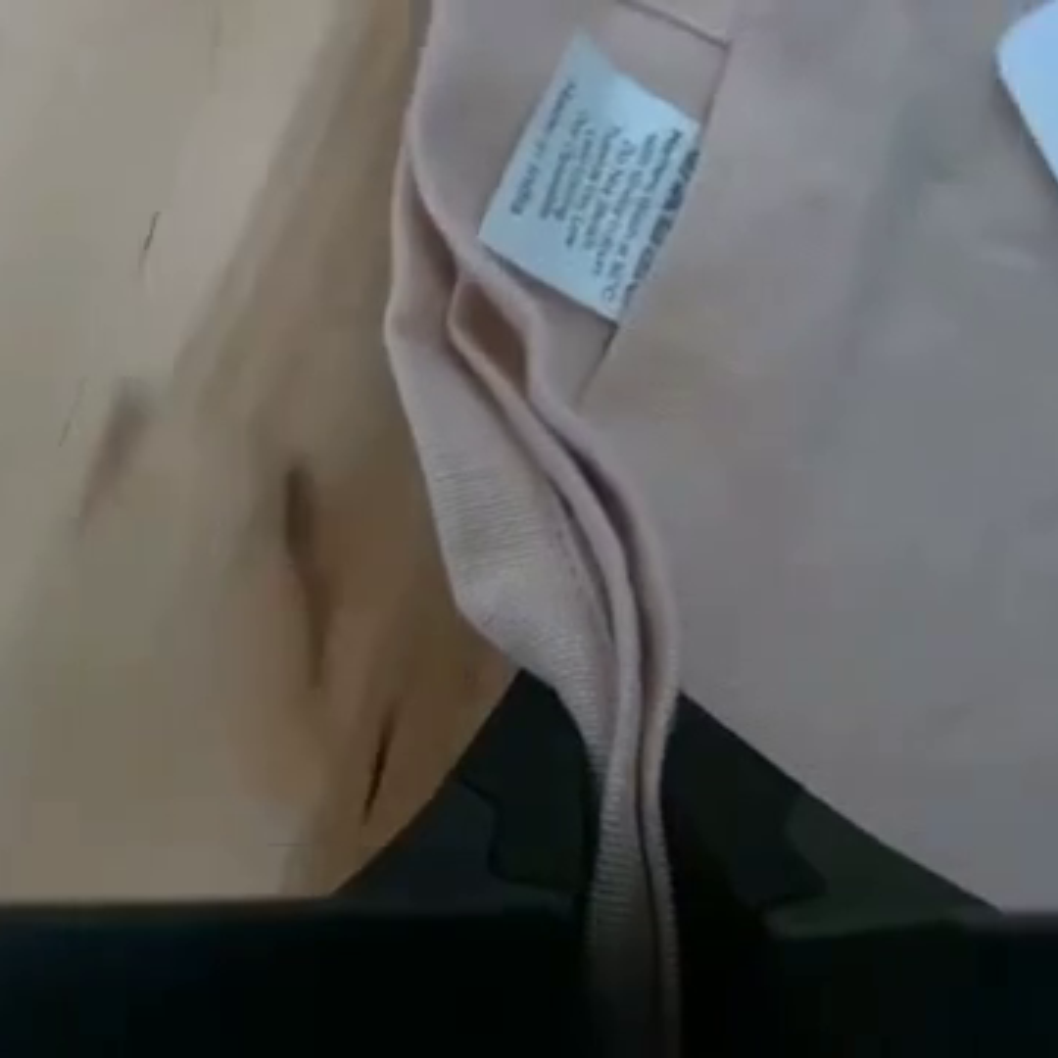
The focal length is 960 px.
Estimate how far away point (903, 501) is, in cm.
14.0
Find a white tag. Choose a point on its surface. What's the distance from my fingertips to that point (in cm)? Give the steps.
Where the fingertips would meet: at (598, 695), depth ≈ 10.9 cm
White tag: at (583, 207), depth ≈ 12.9 cm
Forward = object depth − fingertip depth = 12.9 − 10.9 = 2.0 cm
Right of the fingertips ≈ 0.0 cm
Down from the fingertips ≈ -6.3 cm
Distance = √(forward² + right² + down²) = √(2.0² + 0.0² + (-6.3)²) = 6.6 cm
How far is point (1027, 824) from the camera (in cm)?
14.3
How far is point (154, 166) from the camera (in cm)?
12.1
